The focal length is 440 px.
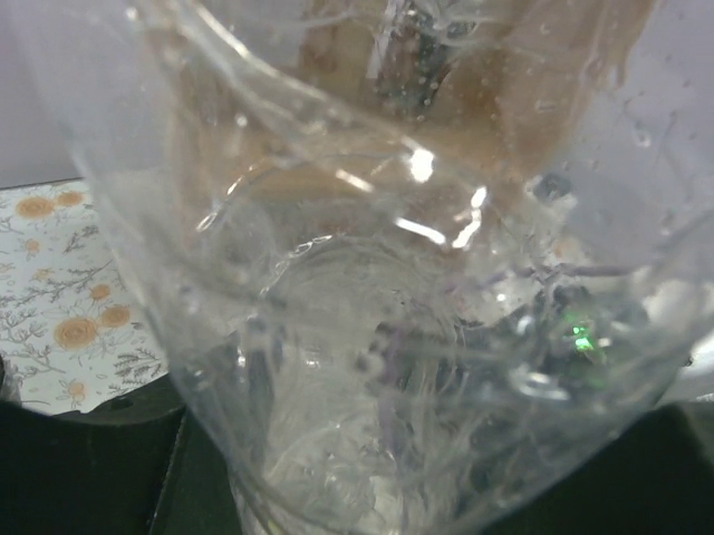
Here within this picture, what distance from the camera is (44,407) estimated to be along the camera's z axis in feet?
1.324

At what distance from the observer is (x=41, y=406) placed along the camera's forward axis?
1.326 feet

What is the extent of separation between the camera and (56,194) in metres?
0.571

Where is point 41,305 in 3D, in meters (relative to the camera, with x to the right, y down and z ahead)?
(-0.332, 0.037, 0.468)

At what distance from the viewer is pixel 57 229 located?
536 mm

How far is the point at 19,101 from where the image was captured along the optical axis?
1.652 ft

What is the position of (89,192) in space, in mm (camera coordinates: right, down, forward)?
(-349, -107, 586)

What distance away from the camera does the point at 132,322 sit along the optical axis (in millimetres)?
484

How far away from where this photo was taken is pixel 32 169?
568 mm

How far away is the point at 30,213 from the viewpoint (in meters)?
0.541

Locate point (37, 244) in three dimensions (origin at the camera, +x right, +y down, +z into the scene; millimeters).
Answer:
(-370, -32, 515)

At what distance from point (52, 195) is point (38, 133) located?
78 mm

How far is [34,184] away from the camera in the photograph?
573 millimetres

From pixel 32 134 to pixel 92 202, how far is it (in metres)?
0.102

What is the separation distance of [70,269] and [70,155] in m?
0.178
